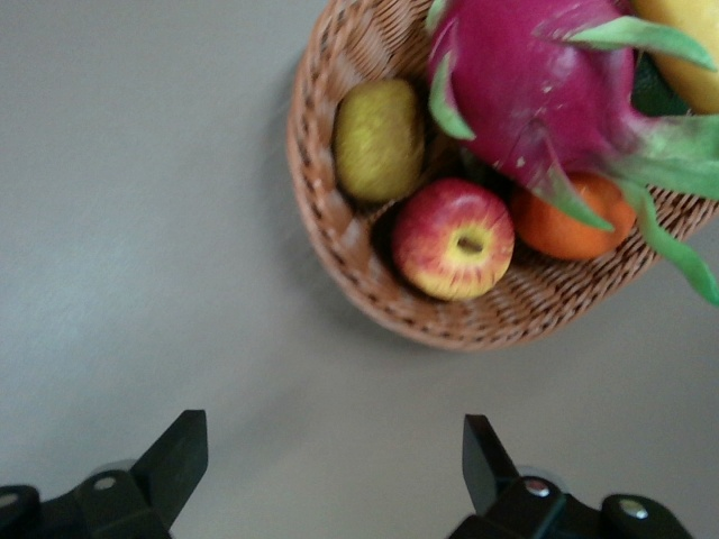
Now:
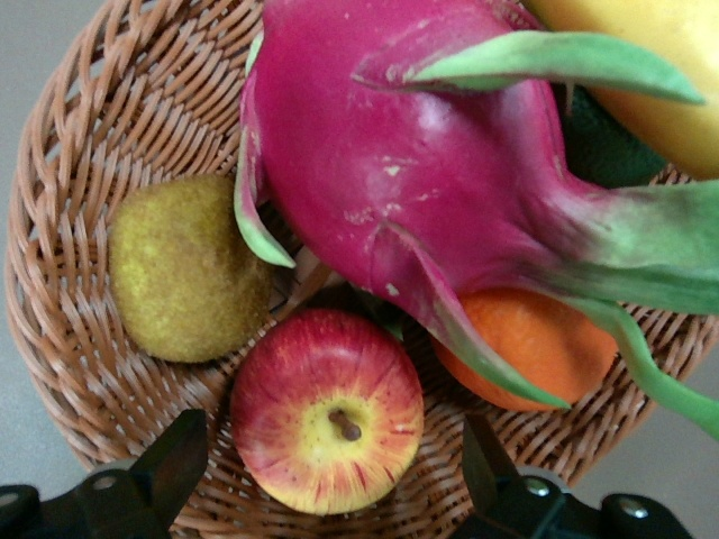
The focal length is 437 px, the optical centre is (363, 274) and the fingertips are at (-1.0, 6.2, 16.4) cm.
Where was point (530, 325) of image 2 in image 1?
[589, 198]
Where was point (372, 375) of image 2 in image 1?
[493, 216]
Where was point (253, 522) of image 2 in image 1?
[393, 305]
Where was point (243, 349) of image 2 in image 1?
[399, 198]
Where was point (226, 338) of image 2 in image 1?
[402, 187]
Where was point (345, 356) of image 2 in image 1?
[480, 202]
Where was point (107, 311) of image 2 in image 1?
[329, 161]
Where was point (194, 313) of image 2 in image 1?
[393, 166]
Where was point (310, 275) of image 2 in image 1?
[436, 159]
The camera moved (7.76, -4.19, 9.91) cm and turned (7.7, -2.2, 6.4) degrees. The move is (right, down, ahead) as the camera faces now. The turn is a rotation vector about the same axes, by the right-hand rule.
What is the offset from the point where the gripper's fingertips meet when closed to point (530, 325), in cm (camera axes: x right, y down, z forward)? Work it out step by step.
Match in image 1: (589, 198)
Lens distortion: small
Without the rotation = (589, 198) rotated by (-7.7, 2.2, -6.4) degrees = (600, 231)
Shift in y = 231 - 325 = -94 px
Pixels from centre = 231 - 274 = -43 px
Depth = (focal length × move down - pixels from centre × move ahead) / shift = (437 × (-4.19) - (-43) × 9.91) / (-94) = (-1831.03 - (-426.13)) / (-94) = -1404.9 / (-94) = 14.9 cm
Right of the camera = (x - centre x) × depth / focal length = (530 - 363) × 14.9 / 437 = 5.7 cm
Down from the camera = (y - centre y) × depth / focal length = (325 - 274) × 14.9 / 437 = 1.7 cm
From the fingertips = (right, down, depth) - fingertips = (5.7, 1.7, 14.9) - (-1.0, 6.2, 16.4) = (6.7, -4.5, -1.5) cm
Between the fingers? no
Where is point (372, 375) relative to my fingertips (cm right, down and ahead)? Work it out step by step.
Match in image 1: (493, 216)
Lens distortion: small
Without the rotation = (493, 216) rotated by (-7.7, 2.2, -6.4) degrees = (506, 260)
Shift in x = 506 - 372 = 134 px
Pixels from centre = 506 - 363 = 143 px
Depth = (focal length × move right - pixels from centre × move ahead) / shift = (437 × 7.76 - 143 × 9.91) / 134 = (3391.12 - 1417.13) / 134 = 1973.99 / 134 = 14.7 cm
Right of the camera = (x - centre x) × depth / focal length = (372 - 363) × 14.7 / 437 = 0.3 cm
Down from the camera = (y - centre y) × depth / focal length = (375 - 274) × 14.7 / 437 = 3.4 cm
From the fingertips = (right, down, depth) - fingertips = (0.3, 3.4, 14.7) - (-1.0, 6.2, 16.4) = (1.3, -2.8, -1.7) cm
Between the fingers? no
